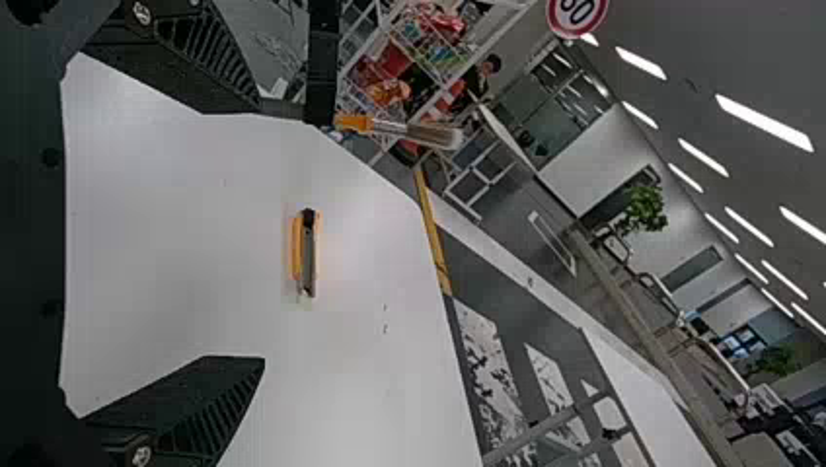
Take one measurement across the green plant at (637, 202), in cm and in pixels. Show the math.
Physical size ≈ 74.7 cm
Edge pixels: (635, 185), (642, 230)
Size in pixels = √((642 − 635)² + (230 − 185)²) = 46 px
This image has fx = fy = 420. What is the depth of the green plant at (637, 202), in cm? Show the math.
Depth = focal length × physical size / size in pixels = 420 × 74.7 / 46 = 682.0 cm
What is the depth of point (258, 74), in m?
2.601
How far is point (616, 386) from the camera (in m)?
1.117
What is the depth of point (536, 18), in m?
5.554
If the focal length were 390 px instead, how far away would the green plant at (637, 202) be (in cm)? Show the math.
Depth = focal length × physical size / size in pixels = 390 × 74.7 / 46 = 633.3 cm
